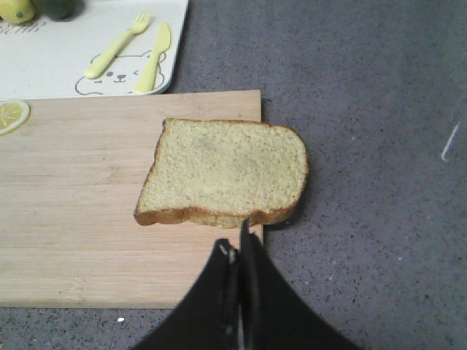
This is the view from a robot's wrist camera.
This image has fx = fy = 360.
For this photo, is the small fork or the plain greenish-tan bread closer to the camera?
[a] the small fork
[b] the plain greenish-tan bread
b
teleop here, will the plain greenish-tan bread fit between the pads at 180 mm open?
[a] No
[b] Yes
b
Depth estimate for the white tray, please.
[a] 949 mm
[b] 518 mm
b
